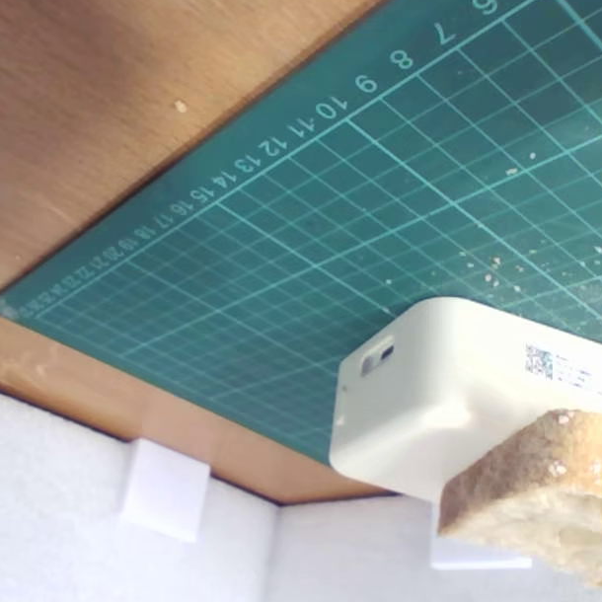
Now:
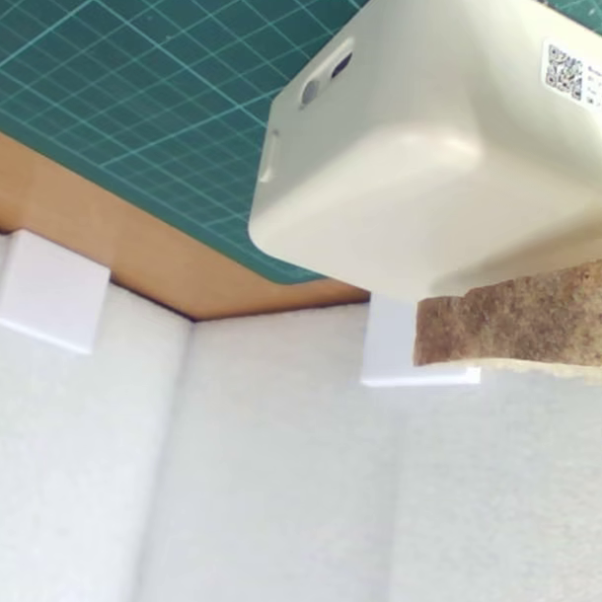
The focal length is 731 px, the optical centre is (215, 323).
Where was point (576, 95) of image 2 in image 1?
[549, 376]
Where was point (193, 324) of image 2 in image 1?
[280, 508]
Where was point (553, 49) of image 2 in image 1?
[528, 347]
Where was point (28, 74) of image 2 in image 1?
[166, 348]
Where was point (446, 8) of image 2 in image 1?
[451, 330]
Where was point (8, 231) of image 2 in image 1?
[130, 439]
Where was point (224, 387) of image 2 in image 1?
[311, 568]
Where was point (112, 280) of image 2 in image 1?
[212, 475]
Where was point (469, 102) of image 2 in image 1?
[472, 390]
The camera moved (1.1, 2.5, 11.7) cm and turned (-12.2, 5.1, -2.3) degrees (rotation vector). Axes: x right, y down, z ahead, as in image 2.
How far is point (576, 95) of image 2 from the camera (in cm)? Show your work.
Match in image 1: (549, 376)
Lens distortion: small
With the camera's turn undone = (549, 376) rotated by (12.2, -5.1, 2.3) degrees = (475, 232)
Disparity in y = 232 - 95 = 137 px
Pixels from centre = 232 - 323 = -91 px
Depth = (focal length * move down - pixels from centre * move ahead) / disparity = (731 * 2.5 - (-91) * 11.7) / 137 = (1827.5 - (-1064.7)) / 137 = 2892.2 / 137 = 21.1 cm
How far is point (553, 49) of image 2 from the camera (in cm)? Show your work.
Match in image 1: (528, 347)
Lens distortion: small
With the camera's turn undone = (528, 347) rotated by (12.2, -5.1, 2.3) degrees = (459, 203)
Disparity in y = 203 - 49 = 154 px
Pixels from centre = 203 - 323 = -120 px
Depth = (focal length * move down - pixels from centre * move ahead) / disparity = (731 * 2.5 - (-120) * 11.7) / 154 = (1827.5 - (-1404)) / 154 = 3231.5 / 154 = 21.0 cm
